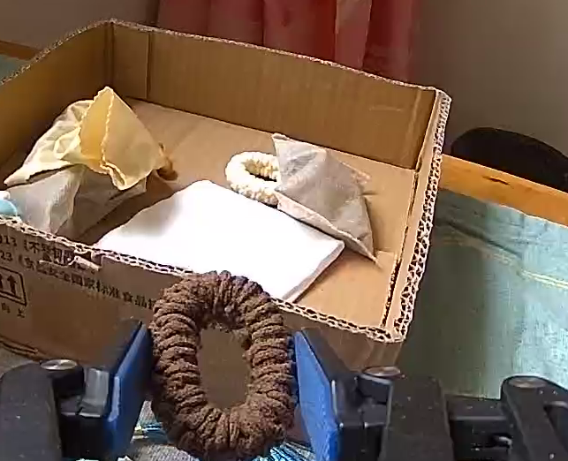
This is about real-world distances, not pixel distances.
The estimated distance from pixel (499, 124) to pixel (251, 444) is 124.7 centimeters.
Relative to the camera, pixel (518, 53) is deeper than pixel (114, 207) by 81.7 centimeters.
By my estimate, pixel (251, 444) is 13.0 centimeters from the camera.
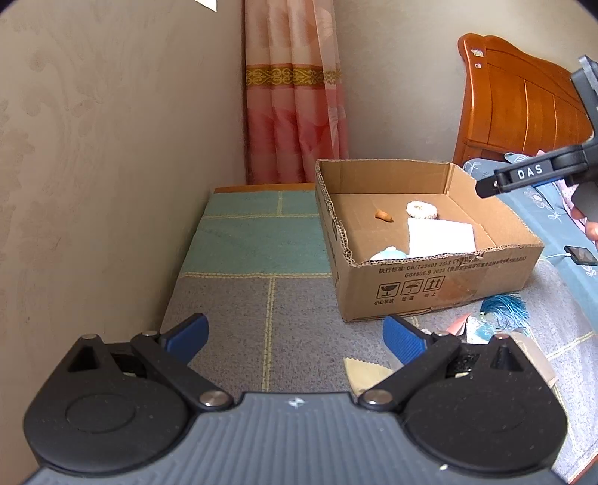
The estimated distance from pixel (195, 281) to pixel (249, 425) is 28.2 centimeters.
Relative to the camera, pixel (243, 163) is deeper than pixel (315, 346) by 54.7 centimeters.
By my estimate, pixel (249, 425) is 5.1 centimeters from the camera.
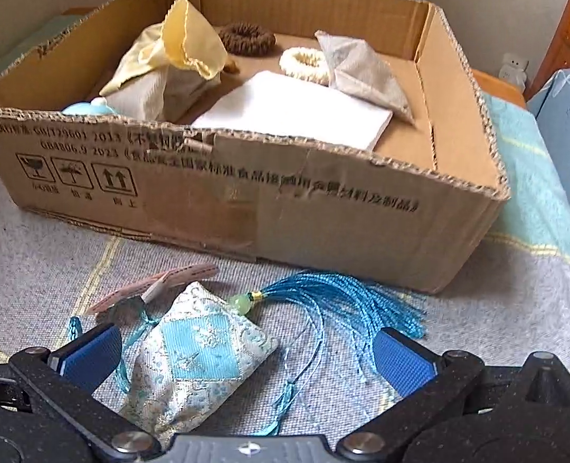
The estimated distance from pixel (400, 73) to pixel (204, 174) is 23.8 centimeters.
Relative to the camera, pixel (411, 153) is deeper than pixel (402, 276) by 5.2 centimeters.
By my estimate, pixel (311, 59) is 28.9 centimeters from the camera.
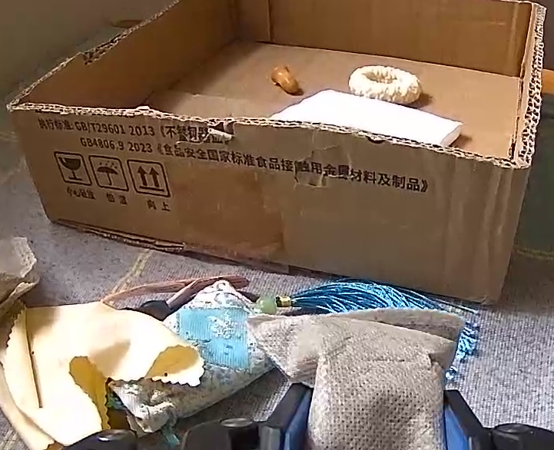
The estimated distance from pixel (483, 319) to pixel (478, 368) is 2.6 centimeters.
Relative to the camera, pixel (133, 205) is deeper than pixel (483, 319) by 4.6 centimeters.
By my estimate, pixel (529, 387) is 21.2 centimeters from the camera.
